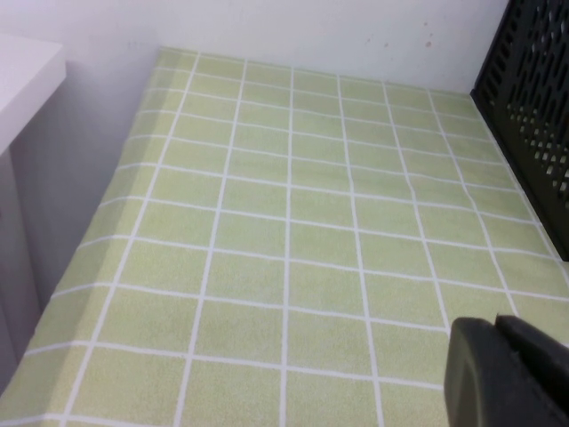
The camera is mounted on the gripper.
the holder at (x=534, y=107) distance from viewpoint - 0.478 m
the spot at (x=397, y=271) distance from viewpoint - 0.360 m
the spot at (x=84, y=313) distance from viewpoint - 0.292 m
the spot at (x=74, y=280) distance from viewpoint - 0.315 m
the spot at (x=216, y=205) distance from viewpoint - 0.382 m
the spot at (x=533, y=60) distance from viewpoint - 0.491 m
